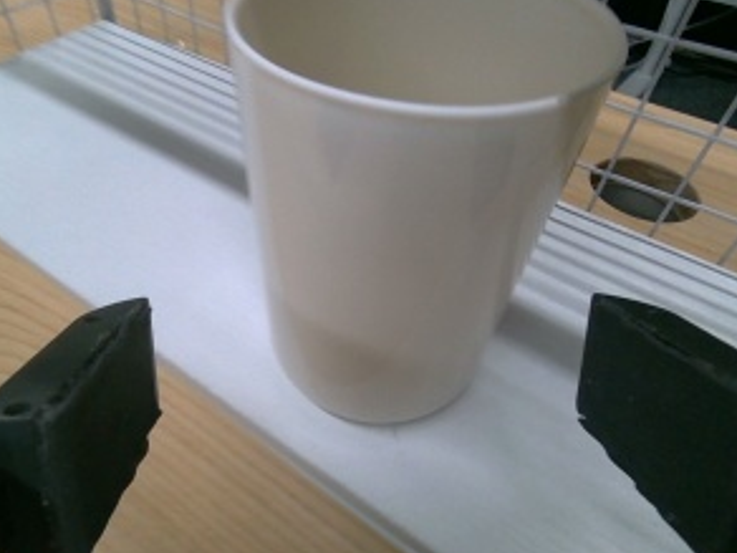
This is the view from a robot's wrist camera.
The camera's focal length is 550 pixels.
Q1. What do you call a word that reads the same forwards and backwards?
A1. A word that reads the same in both directions is called a palindrome.

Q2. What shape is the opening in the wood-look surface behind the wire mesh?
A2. Round

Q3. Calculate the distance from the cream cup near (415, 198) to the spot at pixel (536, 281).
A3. 12.5 cm

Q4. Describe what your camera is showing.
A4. A plain cream cup stands on a pale strip over a wood-look surface, with wire mesh behind it and dark gripper fingers on either side.

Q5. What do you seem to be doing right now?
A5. I seem to be lining up my open gripper to grasp a cup.

